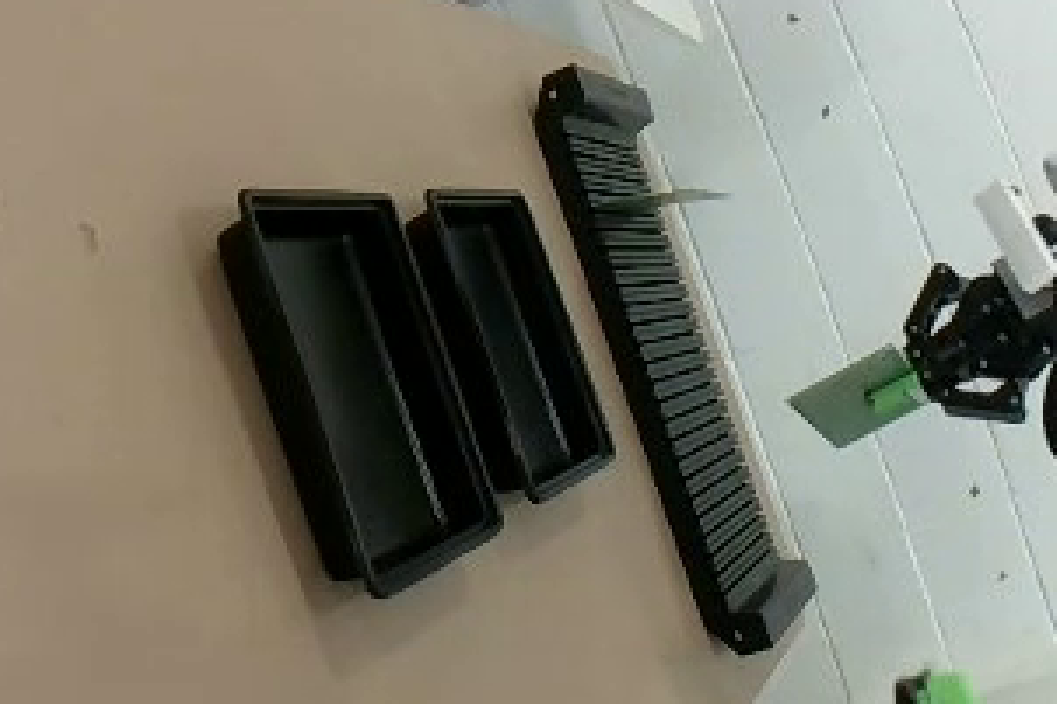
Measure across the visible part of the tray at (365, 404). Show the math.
Actual span ≈ 18.9 cm
Edge pixels: (292, 195), (425, 575)
Span in the image = √((425 − 292)² + (575 − 195)²) = 403 px
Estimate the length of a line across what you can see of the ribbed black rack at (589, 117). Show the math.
Actual span ≈ 47.9 cm
Edge pixels: (573, 66), (772, 642)
Span in the image = √((772 − 573)² + (642 − 66)²) = 609 px
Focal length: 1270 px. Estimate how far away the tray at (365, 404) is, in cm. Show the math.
Distance from the camera = focal length × actual span ÷ span in the image = 1270 × 18.9 ÷ 403 = 59.6 cm
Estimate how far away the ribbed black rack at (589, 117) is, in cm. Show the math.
Distance from the camera = focal length × actual span ÷ span in the image = 1270 × 47.9 ÷ 609 = 99.9 cm
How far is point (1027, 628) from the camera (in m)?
2.03
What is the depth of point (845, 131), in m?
2.12
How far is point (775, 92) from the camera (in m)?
2.16
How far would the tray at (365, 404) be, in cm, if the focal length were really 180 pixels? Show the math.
Distance from the camera = focal length × actual span ÷ span in the image = 180 × 18.9 ÷ 403 = 8.4 cm
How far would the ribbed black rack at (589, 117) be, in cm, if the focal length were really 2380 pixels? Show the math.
Distance from the camera = focal length × actual span ÷ span in the image = 2380 × 47.9 ÷ 609 = 187.2 cm
